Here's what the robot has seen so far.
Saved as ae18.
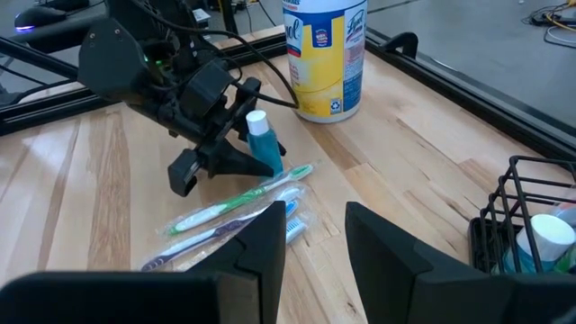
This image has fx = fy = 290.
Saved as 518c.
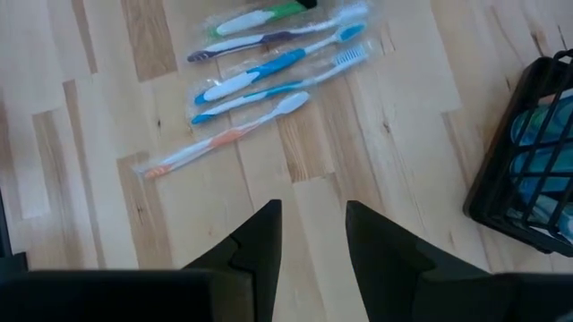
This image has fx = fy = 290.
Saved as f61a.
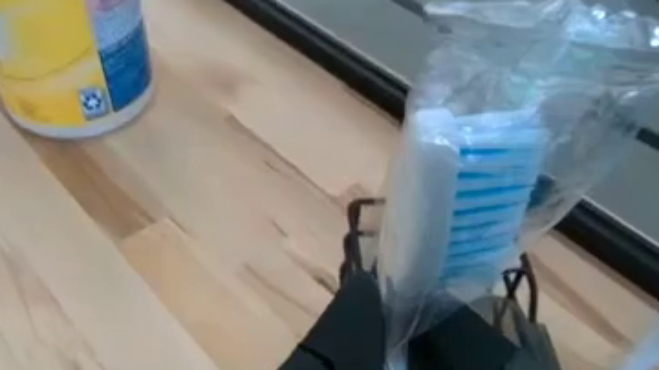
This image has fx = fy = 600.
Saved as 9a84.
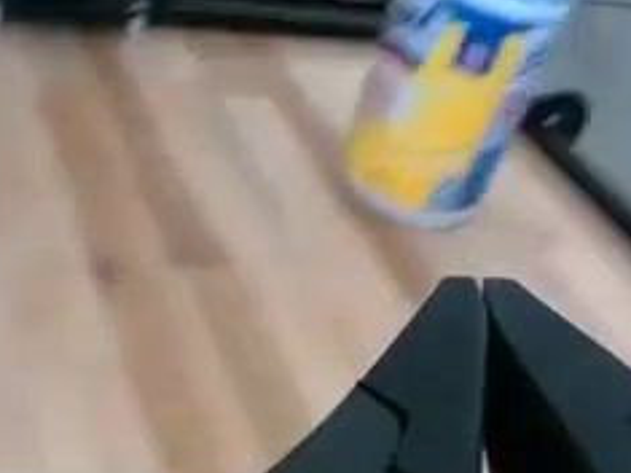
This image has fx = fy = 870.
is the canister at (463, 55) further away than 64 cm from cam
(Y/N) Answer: N
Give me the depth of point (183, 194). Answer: Around 55 cm.
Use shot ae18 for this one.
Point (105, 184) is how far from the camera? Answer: Approximately 41 cm.
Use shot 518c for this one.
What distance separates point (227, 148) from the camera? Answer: Estimated at 30 cm.
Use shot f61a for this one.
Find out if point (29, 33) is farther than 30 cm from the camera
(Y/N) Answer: Y
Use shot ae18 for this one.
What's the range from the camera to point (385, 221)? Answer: The depth is 8 cm.
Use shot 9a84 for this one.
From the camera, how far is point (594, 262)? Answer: Roughly 62 cm from the viewpoint.
